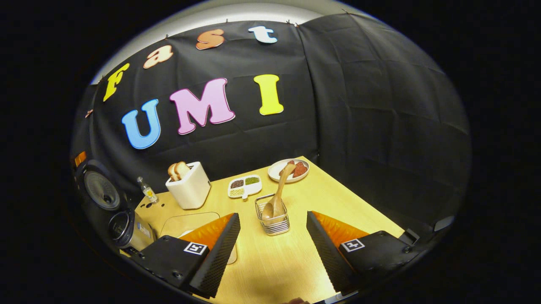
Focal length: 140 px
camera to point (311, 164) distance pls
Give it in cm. about 69.4 centimetres
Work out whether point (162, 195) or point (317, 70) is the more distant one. point (317, 70)
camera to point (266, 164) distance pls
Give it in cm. about 91.5 centimetres
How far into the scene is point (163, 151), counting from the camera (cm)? about 60.3 centimetres
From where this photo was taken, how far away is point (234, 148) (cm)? about 80.2 centimetres
